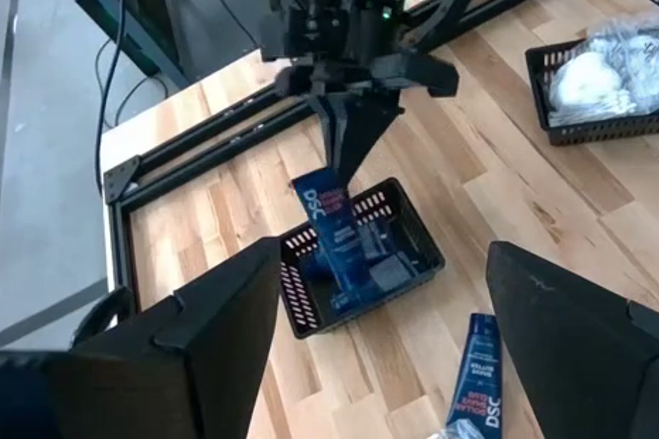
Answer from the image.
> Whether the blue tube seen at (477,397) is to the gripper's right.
yes
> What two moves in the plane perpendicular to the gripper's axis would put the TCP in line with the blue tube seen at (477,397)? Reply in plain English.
The alignment correction needed for the blue tube seen at (477,397) in the gripper's own frame is 0.10 metres to the right and 0.25 metres down.
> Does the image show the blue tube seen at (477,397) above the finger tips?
No.
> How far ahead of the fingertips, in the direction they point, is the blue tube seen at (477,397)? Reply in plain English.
In the gripper's forward direction, the gap from the tips to the blue tube seen at (477,397) measures 0.21 metres.
